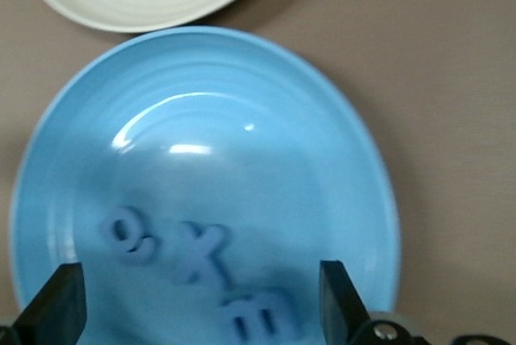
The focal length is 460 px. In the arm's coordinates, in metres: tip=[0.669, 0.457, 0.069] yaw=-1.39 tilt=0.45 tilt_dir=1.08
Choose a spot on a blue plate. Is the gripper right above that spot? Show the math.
Blue plate: at (199, 166)
Where the gripper would land: (254, 248)
Gap right in the image ~ -0.028 m
Gap up in the image ~ 0.040 m
Image right, in the arm's axes = (cos(yaw), sin(yaw)) = (cos(-1.39), sin(-1.39)) = (0.180, -0.984)
Image up, in the arm's axes = (-sin(yaw), cos(yaw)) = (0.984, 0.180)
Move = gap right * image right + gap up * image up = -0.028 * (0.180, -0.984) + 0.040 * (0.984, 0.180) = (0.034, 0.035) m
Target = tip + move = (0.669, 0.457) + (0.034, 0.035) = (0.703, 0.492) m
Length of the move = sqrt(0.034**2 + 0.035**2) = 0.049 m
Lined up (within 0.02 m)? 0.049 >= 0.02, so no
